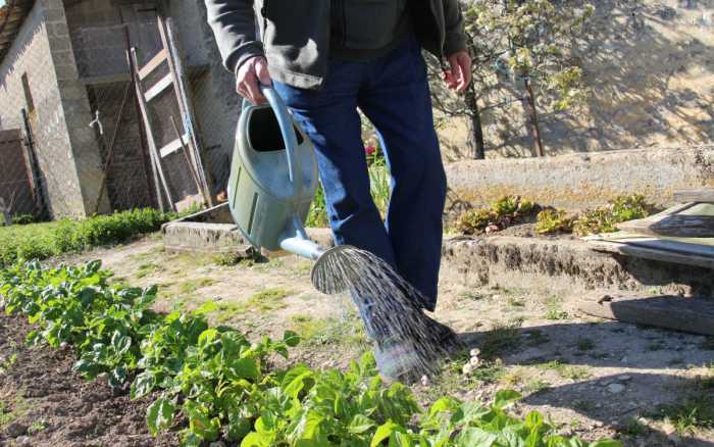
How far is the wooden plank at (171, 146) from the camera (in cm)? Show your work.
Opposite edges: (159, 154), (187, 138)
True size ≈ 37.9 cm
Size in pixels = √((187 - 159)² + (154 - 138)²) = 32 px
Focal length ≈ 720 px
Depth = focal length · true size / size in pixels = 720 · 37.9 / 32 = 852.8 cm
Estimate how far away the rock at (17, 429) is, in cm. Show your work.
Opposite edges: (4, 430), (27, 430)
True size ≈ 7.1 cm
Size in pixels = 27 - 4 = 23 px
Depth = focal length · true size / size in pixels = 720 · 7.1 / 23 = 222.3 cm
